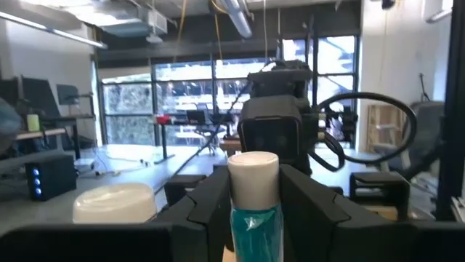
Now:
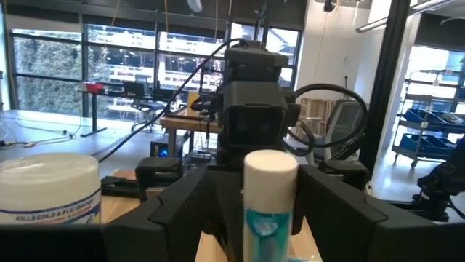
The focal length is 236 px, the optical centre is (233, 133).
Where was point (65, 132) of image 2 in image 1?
[141, 160]
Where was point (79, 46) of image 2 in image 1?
[150, 85]
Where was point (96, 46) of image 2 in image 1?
[164, 83]
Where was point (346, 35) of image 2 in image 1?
[414, 29]
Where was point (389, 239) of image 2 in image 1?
on the gripper
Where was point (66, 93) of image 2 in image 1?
[142, 126]
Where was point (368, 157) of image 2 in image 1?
[453, 169]
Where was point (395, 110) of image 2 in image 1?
out of view
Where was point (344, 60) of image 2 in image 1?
[415, 57]
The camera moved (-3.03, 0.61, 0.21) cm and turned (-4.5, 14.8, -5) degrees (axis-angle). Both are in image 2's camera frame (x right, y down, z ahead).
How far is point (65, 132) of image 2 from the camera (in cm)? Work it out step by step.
In image 1: (141, 160)
Lens distortion: small
With the camera's turn undone = (141, 160) rotated by (4.5, -14.8, 5) degrees = (60, 132)
Parallax in x = 60 − 65 = -5 px, too small to triangulate
Depth ≈ 399.2 cm
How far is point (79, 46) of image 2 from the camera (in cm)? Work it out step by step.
In image 1: (150, 85)
Lens distortion: small
With the camera's turn undone = (150, 85) rotated by (4.5, -14.8, 5) degrees = (76, 46)
Parallax in x = 76 − 79 = -3 px, too small to triangulate
Depth ≈ 425.0 cm
